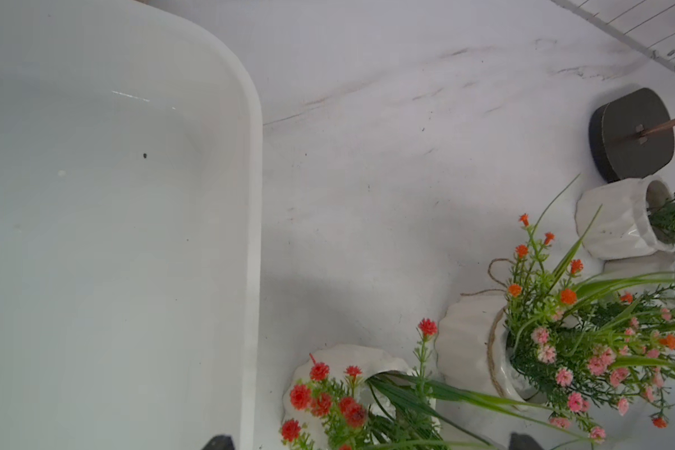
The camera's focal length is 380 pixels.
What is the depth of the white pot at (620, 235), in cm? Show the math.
Real size ≈ 8.7 cm
Opposite edges: (620, 180), (629, 257)
Size in pixels = √((629 - 620)² + (257 - 180)²) = 78 px
Depth = focal length × real size / size in pixels = 380 × 8.7 / 78 = 42.4 cm
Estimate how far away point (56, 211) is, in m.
0.229
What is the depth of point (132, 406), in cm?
23.6
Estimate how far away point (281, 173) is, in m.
0.304
